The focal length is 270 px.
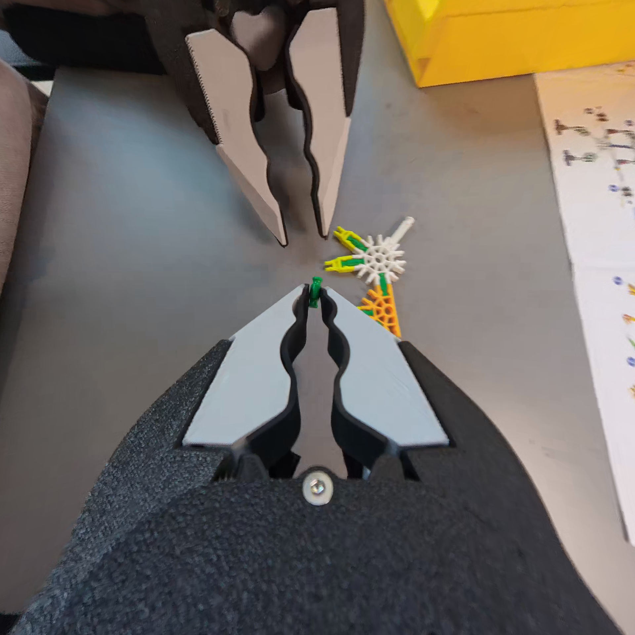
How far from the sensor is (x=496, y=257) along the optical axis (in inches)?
7.96

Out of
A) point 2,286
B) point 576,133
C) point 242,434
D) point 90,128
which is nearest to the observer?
point 242,434

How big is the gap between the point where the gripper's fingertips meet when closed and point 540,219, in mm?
198

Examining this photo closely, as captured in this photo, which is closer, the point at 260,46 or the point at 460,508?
the point at 460,508

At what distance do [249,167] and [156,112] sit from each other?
0.132 metres

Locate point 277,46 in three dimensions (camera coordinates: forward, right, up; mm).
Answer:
(145, -21, 147)

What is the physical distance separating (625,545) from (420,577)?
238mm

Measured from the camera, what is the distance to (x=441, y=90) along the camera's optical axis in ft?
0.760

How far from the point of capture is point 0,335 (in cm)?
16.4

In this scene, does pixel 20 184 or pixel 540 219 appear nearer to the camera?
pixel 20 184

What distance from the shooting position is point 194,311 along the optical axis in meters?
0.177

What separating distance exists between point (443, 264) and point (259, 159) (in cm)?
14.4

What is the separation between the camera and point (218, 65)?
0.123 meters

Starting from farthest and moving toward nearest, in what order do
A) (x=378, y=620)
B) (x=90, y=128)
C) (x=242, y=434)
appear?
1. (x=90, y=128)
2. (x=242, y=434)
3. (x=378, y=620)

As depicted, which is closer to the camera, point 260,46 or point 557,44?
point 260,46

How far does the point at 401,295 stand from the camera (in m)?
0.190

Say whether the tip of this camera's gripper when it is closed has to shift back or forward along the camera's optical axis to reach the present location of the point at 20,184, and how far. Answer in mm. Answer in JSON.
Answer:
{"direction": "forward", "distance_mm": 18}

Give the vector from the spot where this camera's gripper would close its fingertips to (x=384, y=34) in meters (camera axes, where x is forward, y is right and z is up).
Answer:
(0.088, 0.061, 0.241)

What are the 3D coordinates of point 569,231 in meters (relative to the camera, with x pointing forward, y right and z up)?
(0.211, 0.200, 0.068)

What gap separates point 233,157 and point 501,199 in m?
0.205

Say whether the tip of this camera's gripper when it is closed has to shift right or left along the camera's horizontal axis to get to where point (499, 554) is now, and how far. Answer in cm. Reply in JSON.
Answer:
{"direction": "right", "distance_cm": 3.0}

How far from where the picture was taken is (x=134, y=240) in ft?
0.602

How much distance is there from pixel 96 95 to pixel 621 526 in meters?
0.473

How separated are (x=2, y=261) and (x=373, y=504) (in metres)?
0.236

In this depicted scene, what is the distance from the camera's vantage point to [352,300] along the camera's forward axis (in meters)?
0.187

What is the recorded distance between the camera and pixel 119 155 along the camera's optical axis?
19.6cm

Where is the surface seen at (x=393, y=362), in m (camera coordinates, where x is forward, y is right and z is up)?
(0.087, 0.025, -0.015)
